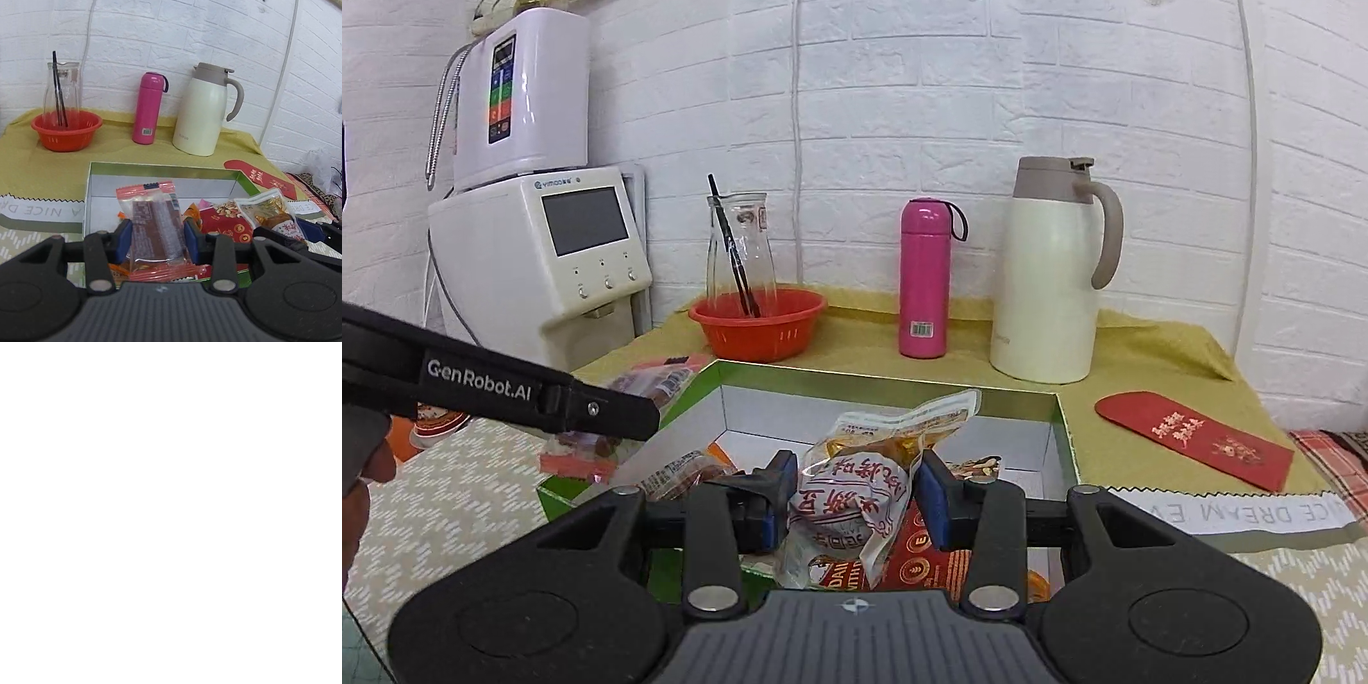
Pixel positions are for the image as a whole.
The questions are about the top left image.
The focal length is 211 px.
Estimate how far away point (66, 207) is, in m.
0.309
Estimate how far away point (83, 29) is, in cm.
44.8
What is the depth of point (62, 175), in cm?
37.8
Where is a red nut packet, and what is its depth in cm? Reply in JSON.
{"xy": [224, 222], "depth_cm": 28.5}
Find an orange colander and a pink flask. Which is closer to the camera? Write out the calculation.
Orange colander: pixel (66, 132), depth ~ 41.1 cm
Pink flask: pixel (147, 109), depth ~ 54.5 cm
Compare the depths: 41.1 < 54.5
Answer: orange colander
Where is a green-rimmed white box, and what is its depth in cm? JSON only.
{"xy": [157, 169], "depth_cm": 34.6}
